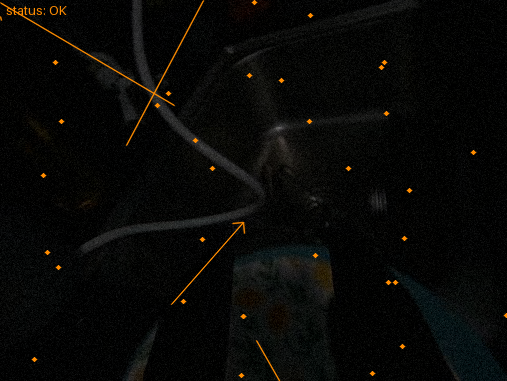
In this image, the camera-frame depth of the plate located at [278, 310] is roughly 17.6 centimetres.
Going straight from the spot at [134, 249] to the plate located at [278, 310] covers 24.1 centimetres.
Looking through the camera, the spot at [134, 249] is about 36.6 centimetres away.
